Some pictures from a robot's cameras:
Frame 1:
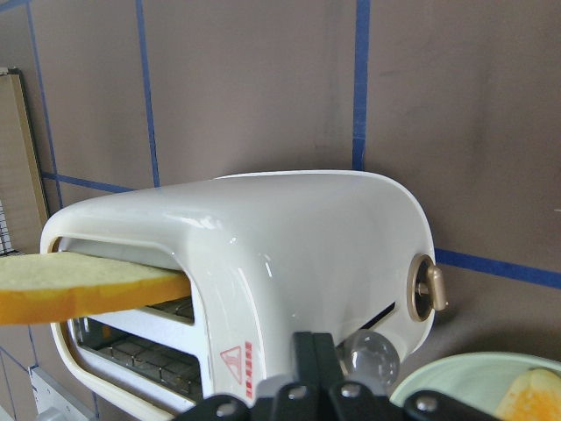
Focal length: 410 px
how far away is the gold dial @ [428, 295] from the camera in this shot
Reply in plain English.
Estimated at 23.3 cm.
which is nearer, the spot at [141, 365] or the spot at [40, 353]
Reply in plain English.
The spot at [141, 365], I think.
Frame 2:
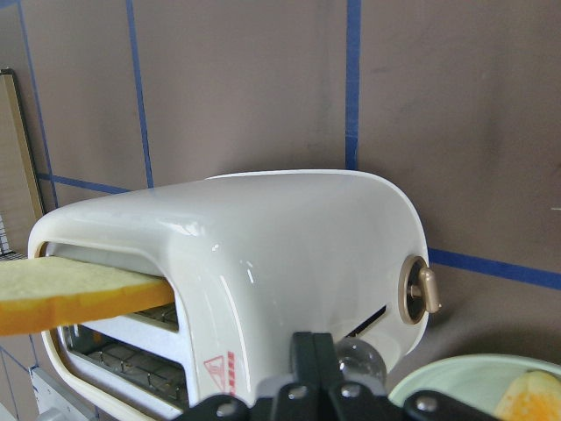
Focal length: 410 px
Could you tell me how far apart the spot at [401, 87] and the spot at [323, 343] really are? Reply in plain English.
About 17.8 cm, straight-line.
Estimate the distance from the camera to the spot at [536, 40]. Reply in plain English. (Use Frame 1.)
21.7 cm.
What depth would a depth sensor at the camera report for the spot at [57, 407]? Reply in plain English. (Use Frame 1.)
Around 77.1 cm.
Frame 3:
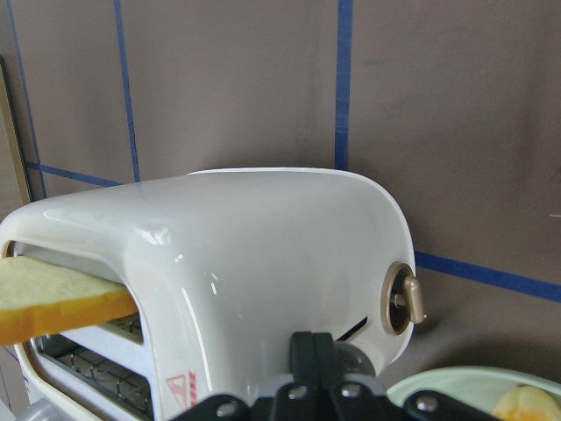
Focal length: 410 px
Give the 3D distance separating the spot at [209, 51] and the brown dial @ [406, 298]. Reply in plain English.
I get 24.0 cm.
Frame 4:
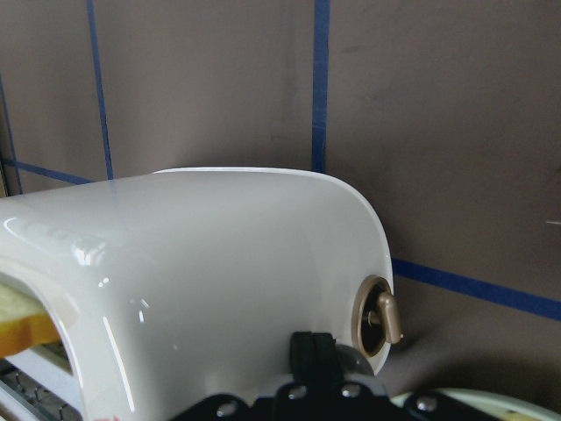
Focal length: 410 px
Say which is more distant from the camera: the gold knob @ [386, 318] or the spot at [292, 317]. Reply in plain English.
The gold knob @ [386, 318] sits farther back.
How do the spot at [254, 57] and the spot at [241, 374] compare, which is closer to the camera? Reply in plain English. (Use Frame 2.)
The spot at [241, 374], it seems.
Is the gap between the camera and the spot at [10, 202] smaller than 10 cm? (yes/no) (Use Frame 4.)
no
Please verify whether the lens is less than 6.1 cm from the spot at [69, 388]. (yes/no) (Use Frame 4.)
no
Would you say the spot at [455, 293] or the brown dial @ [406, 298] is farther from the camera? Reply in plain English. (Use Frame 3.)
The spot at [455, 293] is farther.
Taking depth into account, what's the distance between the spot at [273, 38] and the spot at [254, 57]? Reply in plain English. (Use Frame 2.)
About 2.4 cm.
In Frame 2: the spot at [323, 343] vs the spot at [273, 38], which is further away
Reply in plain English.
The spot at [273, 38] is the more distant one.
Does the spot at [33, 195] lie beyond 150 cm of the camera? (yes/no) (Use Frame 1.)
no
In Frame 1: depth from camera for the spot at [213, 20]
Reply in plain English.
I'd say 34.9 cm.
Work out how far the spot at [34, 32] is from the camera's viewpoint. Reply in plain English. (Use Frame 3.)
Looks like 48.8 cm.
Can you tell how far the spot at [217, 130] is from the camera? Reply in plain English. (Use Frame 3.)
34.0 cm.
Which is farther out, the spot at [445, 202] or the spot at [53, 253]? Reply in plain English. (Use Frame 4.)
Probably the spot at [445, 202].
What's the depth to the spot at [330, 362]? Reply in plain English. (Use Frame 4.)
That's 13.2 cm.
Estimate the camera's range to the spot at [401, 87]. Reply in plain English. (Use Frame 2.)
Roughly 25.7 cm from the viewpoint.
